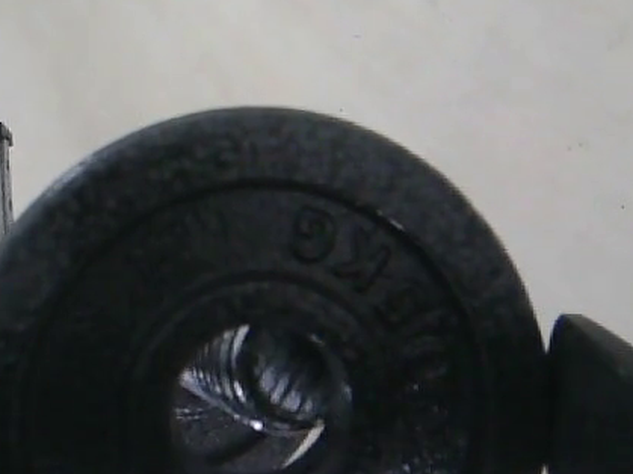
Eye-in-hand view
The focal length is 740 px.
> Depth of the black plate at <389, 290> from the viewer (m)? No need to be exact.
Depth: 0.10 meters.
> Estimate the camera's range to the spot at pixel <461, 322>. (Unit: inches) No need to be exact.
4 inches from the camera.
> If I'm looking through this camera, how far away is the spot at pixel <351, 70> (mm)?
Maybe 351 millimeters.
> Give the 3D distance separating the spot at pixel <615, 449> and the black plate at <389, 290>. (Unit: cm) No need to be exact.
Close to 3 centimeters.
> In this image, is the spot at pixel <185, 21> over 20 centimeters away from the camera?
Yes
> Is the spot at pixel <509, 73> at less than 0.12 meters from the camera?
No
